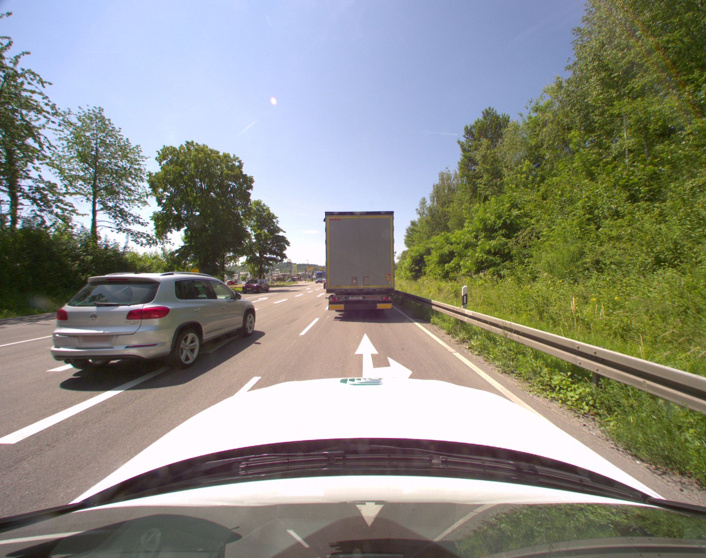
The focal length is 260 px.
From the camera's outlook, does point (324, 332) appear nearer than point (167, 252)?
Yes

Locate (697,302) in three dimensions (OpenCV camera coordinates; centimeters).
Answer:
(635, 46, 494)

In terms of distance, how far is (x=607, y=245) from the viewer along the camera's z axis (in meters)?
7.69

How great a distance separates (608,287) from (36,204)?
29.3 m

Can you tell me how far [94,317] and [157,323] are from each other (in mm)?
763

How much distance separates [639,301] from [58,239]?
3037 cm

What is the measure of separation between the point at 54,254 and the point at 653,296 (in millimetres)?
30498

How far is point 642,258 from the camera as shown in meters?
7.11

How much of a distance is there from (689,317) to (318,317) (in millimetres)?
9759

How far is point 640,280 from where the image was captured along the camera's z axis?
6155 mm

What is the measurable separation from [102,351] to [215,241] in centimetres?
3044

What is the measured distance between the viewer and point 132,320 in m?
3.61

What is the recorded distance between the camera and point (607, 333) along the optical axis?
582 centimetres

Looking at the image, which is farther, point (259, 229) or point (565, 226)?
point (259, 229)

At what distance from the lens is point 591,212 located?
10.3 meters

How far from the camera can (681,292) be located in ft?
19.5

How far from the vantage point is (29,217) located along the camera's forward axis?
1685cm

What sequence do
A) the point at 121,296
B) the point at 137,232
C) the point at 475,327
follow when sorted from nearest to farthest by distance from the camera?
the point at 121,296
the point at 475,327
the point at 137,232

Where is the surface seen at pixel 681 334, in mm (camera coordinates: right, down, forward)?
(5577, 976, 4555)

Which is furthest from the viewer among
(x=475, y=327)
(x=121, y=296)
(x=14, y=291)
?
(x=14, y=291)

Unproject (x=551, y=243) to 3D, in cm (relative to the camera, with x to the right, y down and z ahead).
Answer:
(782, -135, 1070)

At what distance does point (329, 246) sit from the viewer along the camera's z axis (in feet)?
32.5

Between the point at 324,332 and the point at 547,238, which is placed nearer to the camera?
the point at 324,332
